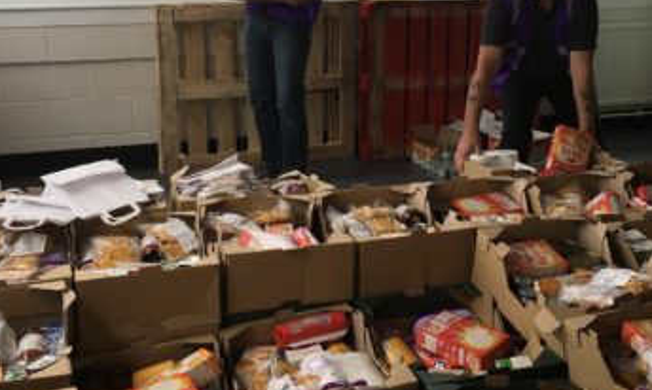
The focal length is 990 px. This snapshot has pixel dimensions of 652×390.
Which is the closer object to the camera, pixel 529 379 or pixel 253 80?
pixel 529 379

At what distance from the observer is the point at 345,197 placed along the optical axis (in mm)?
2788

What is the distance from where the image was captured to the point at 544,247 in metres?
2.47

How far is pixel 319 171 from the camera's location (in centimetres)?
593

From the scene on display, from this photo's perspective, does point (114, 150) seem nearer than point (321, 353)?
No

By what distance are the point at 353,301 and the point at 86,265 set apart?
655mm

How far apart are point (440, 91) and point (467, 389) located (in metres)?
4.33

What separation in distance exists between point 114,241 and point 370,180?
3.21m

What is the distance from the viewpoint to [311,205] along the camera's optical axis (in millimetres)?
2682

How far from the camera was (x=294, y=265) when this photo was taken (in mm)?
2342

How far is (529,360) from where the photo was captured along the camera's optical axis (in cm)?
207

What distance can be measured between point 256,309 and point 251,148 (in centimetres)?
369

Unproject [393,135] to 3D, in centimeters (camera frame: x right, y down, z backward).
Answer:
(42, -37, -611)

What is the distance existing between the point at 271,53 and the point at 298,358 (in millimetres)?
2837

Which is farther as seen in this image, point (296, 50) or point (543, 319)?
point (296, 50)

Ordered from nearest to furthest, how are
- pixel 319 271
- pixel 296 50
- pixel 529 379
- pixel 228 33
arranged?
pixel 529 379 → pixel 319 271 → pixel 296 50 → pixel 228 33

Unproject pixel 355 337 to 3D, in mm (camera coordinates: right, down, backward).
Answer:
(69, 328, -2290)

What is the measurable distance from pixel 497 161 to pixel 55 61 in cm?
344

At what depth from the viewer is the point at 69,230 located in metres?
2.64

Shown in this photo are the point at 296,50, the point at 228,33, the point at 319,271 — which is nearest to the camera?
the point at 319,271

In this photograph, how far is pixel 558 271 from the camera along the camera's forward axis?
7.82 feet

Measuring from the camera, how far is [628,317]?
2083mm

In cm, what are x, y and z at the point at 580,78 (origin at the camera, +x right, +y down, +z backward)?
(91, -41, -344)
